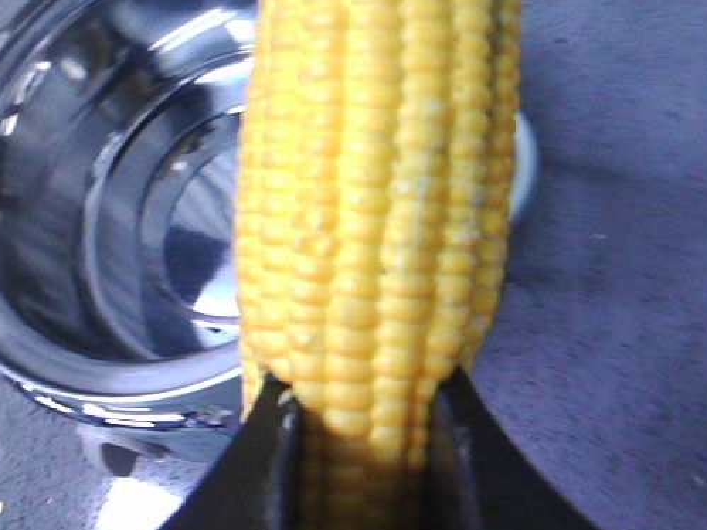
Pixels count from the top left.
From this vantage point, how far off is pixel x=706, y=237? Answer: About 35.1 centimetres.
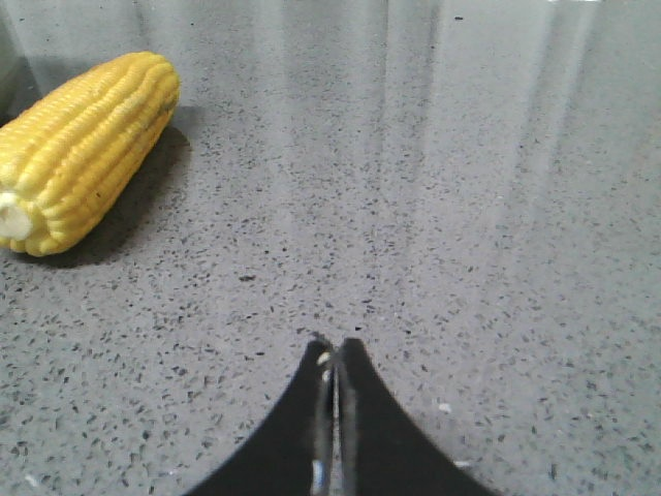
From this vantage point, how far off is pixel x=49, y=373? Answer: About 16.2 centimetres.
